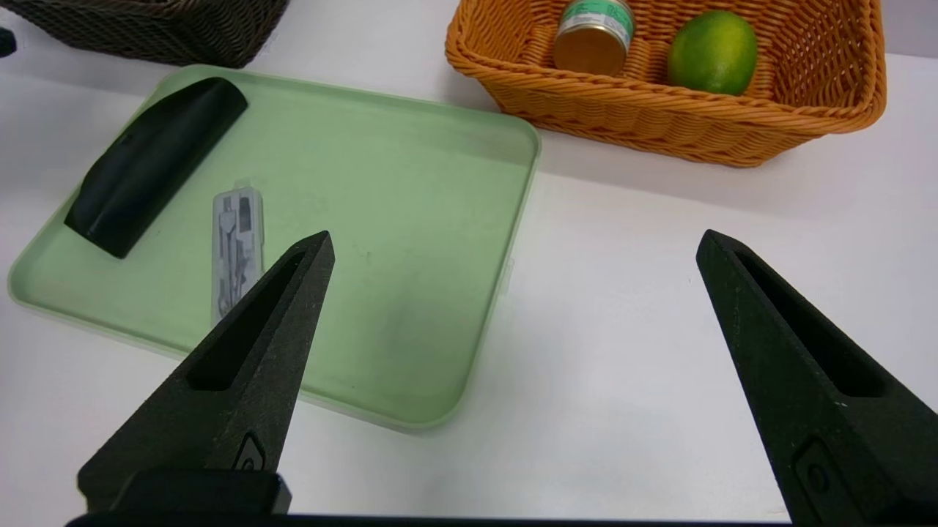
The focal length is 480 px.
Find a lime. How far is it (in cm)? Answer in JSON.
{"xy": [714, 48], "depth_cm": 35.9}
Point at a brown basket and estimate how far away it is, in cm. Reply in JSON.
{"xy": [815, 94], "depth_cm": 35.3}
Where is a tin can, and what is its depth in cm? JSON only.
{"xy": [601, 57], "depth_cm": 39.9}
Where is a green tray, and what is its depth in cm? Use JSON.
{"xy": [399, 173], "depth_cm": 41.1}
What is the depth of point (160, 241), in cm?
38.9
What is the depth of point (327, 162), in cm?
42.1
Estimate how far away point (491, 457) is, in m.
0.297
